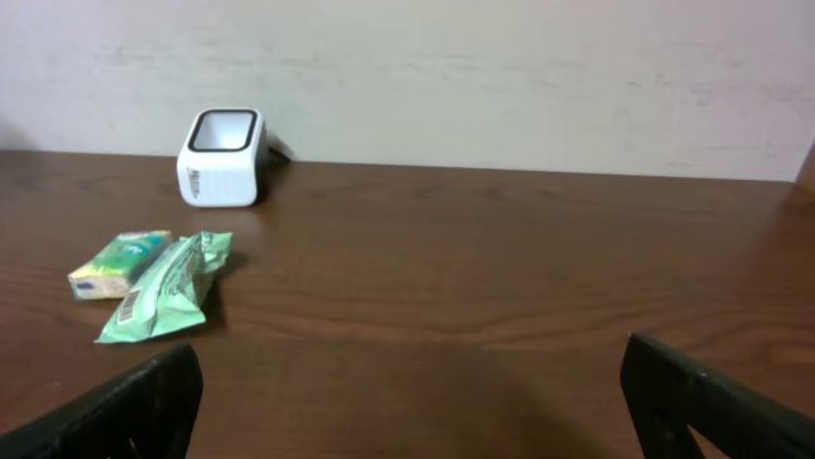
Quick check: fingertips to the green packet located at (159, 307), along the approach axis, how far, in cm? Return JSON.
=> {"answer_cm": 17.3}
What left-right shift would put the TCP in line with the green packet located at (159, 307), in cm? Return JSON. Count right as positive.
=> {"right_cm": -17.8}
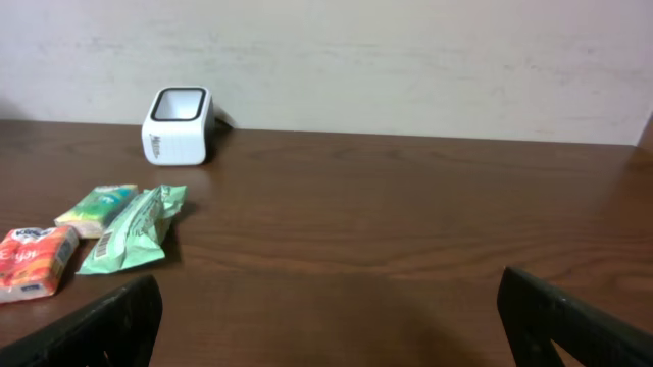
Quick check: fingertips to the green packet located at (128, 246), along the approach axis, how far, in cm? Return JSON.
=> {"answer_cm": 17.4}
What left-right shift would put the TCP in line with the green packet located at (128, 246), in cm? Return JSON. Use signs: + is right.
=> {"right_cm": -17.8}
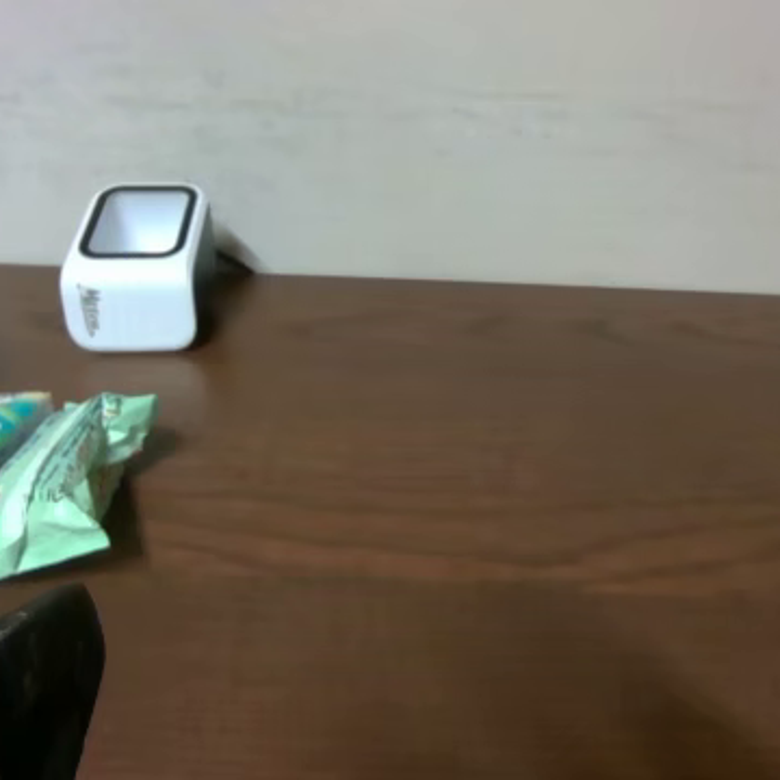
Quick check: fingertips to the teal packet located at (31, 523), along the approach axis, how far, in cm? Return JSON.
=> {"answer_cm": 17.4}
What left-right shift would put the TCP in line with the teal packet located at (31, 523), in cm? Return JSON. Count right as positive.
=> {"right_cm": -17.8}
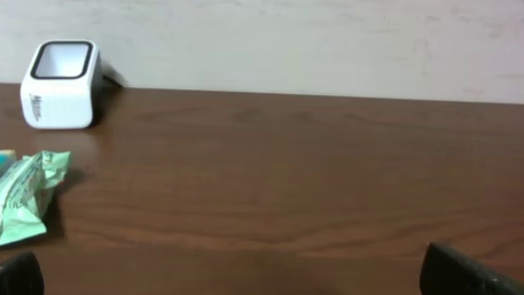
Quick check: fingertips to the green packet located at (5, 218), along the approach axis, how far, in cm? Return JSON.
=> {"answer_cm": 17.4}
What left-right shift would put the TCP in line with the green packet located at (5, 218), in cm? Return JSON. Count right as positive.
=> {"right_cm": -17.8}
